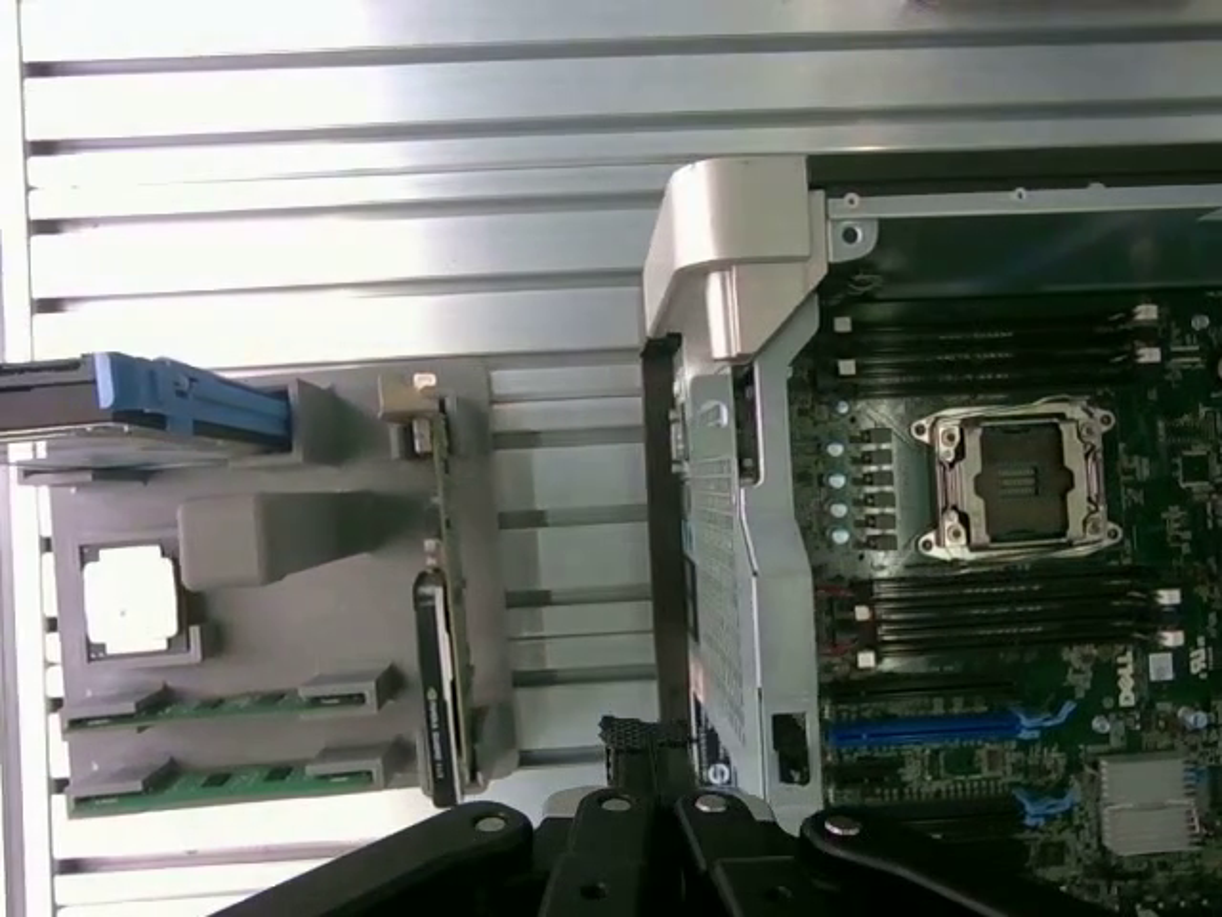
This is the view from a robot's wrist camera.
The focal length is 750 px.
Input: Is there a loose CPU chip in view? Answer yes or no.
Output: Yes
